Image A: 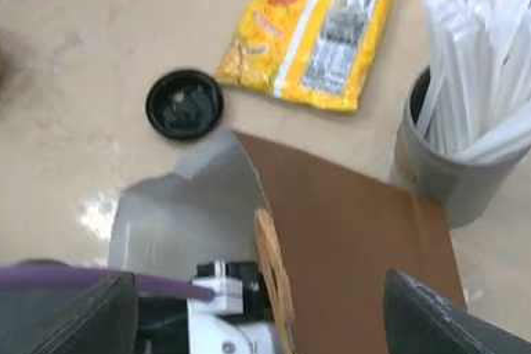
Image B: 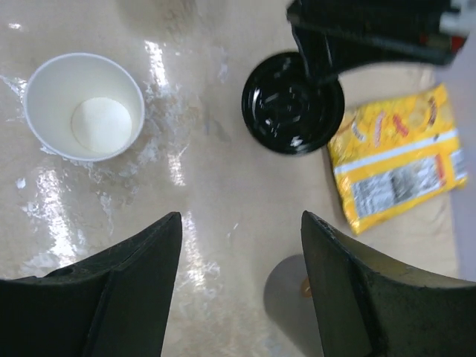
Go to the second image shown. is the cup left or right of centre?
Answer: left
